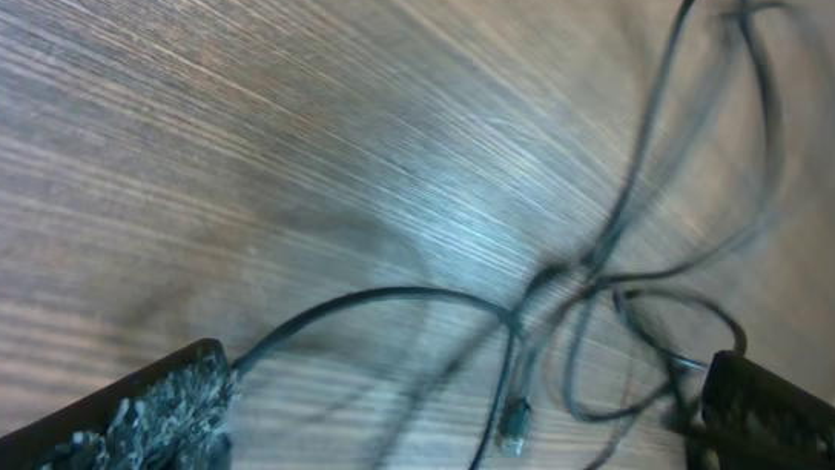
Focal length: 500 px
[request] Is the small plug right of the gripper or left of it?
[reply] Right.
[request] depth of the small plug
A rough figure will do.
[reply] About 11 inches.
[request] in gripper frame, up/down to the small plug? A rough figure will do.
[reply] Down by 6 inches.
